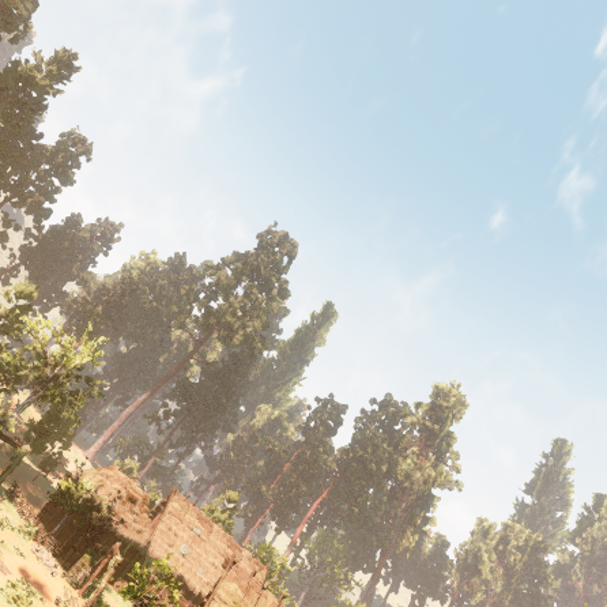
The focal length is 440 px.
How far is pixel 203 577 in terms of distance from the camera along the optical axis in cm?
3885

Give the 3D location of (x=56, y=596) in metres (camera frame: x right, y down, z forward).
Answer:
(-14.55, 16.99, 24.82)

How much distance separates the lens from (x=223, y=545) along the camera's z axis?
42.8 metres

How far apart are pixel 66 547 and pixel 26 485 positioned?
13041 millimetres

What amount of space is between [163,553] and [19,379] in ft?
67.8

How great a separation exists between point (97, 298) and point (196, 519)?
4140cm

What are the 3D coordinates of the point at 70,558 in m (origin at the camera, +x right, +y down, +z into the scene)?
(-17.69, 18.99, 31.87)

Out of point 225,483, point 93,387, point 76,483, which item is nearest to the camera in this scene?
point 76,483

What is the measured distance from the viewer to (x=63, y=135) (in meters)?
60.2

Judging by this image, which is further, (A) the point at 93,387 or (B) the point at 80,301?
(B) the point at 80,301

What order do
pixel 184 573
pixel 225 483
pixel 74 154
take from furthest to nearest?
pixel 225 483 → pixel 74 154 → pixel 184 573

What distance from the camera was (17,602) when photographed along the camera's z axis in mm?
21332

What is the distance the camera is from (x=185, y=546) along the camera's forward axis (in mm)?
39361

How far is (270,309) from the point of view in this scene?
7950 centimetres

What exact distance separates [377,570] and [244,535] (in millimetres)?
24490

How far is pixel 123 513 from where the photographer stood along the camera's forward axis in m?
34.8

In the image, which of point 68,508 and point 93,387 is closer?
point 68,508

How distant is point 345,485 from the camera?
8266 centimetres

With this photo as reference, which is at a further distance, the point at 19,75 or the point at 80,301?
the point at 80,301

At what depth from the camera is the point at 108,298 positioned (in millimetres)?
69288

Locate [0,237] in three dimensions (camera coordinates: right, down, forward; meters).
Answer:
(-43.91, -9.59, 58.06)

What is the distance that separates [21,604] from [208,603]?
31.0ft

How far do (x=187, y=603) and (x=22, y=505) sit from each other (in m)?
16.3
